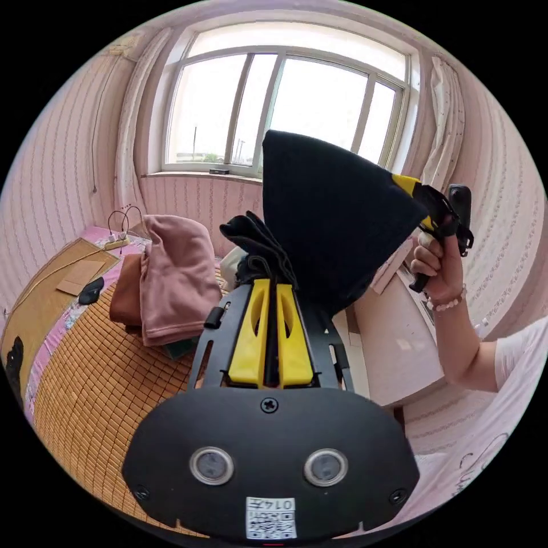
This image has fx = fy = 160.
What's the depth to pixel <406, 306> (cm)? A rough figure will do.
81 cm
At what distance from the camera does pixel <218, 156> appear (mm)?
965 mm
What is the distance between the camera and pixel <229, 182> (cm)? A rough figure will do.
92 cm
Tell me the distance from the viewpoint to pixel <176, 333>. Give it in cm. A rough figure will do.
30 cm
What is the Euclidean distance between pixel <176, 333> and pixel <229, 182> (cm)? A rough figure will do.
98 cm
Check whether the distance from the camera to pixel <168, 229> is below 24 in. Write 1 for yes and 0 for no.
1
